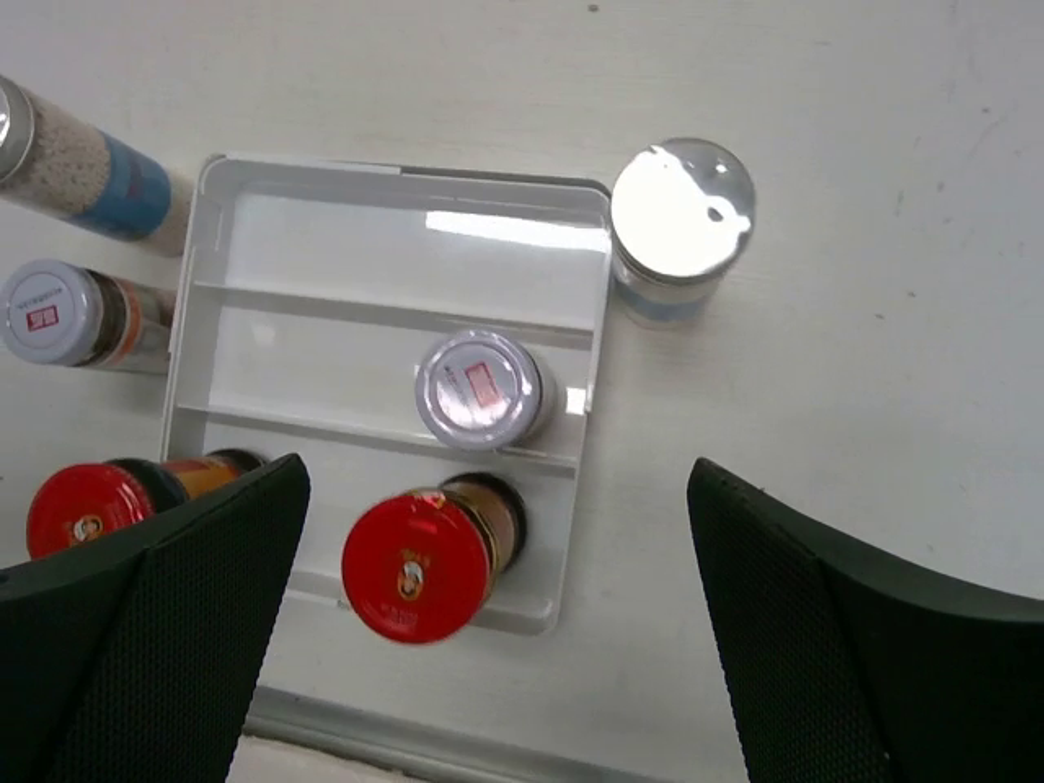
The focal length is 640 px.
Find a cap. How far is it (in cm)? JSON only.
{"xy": [415, 561], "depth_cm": 27.5}
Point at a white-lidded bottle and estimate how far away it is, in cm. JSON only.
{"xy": [70, 317], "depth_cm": 36.0}
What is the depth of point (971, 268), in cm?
37.1
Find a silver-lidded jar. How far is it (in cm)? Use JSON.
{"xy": [682, 196], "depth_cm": 25.4}
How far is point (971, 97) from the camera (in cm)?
37.5
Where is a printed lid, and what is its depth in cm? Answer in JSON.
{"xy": [85, 501], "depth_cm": 30.2}
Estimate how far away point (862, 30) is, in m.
0.387
